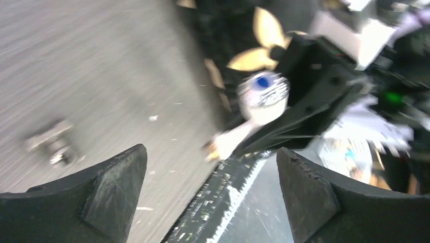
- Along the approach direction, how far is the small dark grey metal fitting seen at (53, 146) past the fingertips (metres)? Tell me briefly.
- 0.087 metres from the fingertips.
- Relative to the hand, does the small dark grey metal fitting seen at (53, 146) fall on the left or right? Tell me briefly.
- Looks like left.
